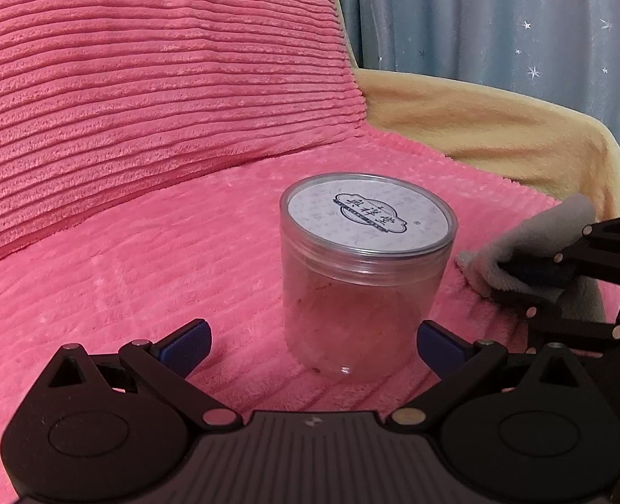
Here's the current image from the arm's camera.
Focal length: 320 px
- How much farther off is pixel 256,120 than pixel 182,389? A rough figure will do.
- 37 cm
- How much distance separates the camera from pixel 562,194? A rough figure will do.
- 43 cm
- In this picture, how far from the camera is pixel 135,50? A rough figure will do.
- 28 cm
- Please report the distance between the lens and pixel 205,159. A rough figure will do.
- 40 cm
